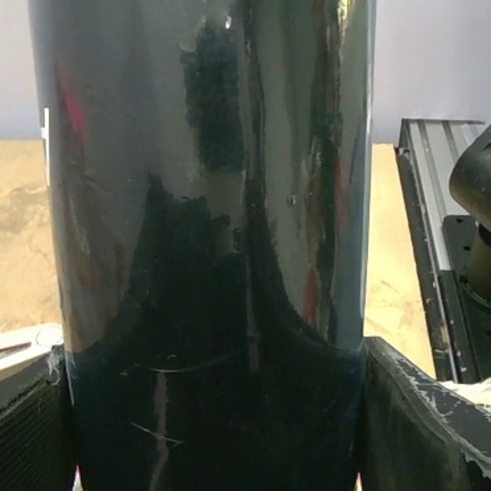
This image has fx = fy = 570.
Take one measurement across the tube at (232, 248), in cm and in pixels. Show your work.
True size ≈ 5.7 cm
Opposite edges: (56, 248), (366, 248)
Size in the image = 366 - 56 = 310 px
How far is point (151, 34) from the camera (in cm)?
8.1
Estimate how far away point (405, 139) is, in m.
0.684
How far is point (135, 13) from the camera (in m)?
0.080
